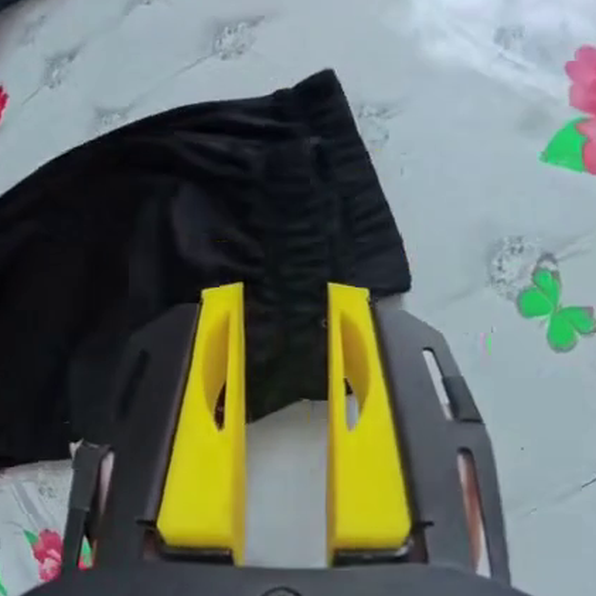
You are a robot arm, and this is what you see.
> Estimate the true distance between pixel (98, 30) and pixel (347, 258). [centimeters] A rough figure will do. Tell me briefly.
Taking depth into account, pixel (98, 30) and pixel (347, 258) are 29 cm apart.
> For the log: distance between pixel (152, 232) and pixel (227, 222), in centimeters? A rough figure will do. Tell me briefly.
The distance separating pixel (152, 232) and pixel (227, 222) is roughly 5 cm.
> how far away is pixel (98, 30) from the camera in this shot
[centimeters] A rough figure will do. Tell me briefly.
Seen from the camera, pixel (98, 30) lies at a depth of 26 cm.
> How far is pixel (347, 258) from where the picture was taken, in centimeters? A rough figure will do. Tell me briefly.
From where the picture was taken, pixel (347, 258) is about 18 cm away.
